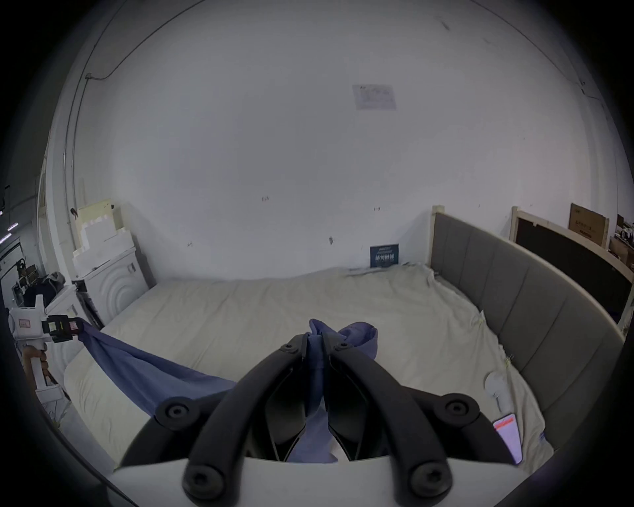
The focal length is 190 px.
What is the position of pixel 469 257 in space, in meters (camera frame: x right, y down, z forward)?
(0.600, 0.013, 0.584)

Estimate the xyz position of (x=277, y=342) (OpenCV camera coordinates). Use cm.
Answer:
(-14.1, 31.1, 60.8)

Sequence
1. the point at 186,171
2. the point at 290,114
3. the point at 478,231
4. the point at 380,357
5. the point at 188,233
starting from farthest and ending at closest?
the point at 188,233 → the point at 186,171 → the point at 290,114 → the point at 478,231 → the point at 380,357

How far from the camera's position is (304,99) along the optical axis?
77.9 cm

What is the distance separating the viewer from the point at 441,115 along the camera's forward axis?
731mm

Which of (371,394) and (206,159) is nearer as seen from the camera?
(371,394)

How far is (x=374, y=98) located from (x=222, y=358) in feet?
4.52

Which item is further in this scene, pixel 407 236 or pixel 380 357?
pixel 407 236

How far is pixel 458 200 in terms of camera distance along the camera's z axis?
91.0 centimetres

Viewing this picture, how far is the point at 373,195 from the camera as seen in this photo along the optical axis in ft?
3.14

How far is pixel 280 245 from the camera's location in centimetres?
109.4

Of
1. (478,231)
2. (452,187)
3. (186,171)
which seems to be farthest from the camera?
(186,171)

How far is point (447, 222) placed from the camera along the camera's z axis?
75.3 cm

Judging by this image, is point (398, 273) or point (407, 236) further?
point (407, 236)

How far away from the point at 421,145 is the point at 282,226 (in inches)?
36.33

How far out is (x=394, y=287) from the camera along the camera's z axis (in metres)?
0.82

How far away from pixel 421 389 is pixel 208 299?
1.06m

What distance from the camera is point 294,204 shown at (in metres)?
1.00

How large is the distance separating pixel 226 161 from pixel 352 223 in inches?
32.26

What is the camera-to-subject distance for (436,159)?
841mm

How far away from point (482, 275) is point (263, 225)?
1094 millimetres

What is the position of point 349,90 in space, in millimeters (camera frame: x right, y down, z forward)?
(169, -873, 743)

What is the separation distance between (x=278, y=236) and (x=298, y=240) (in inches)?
4.68
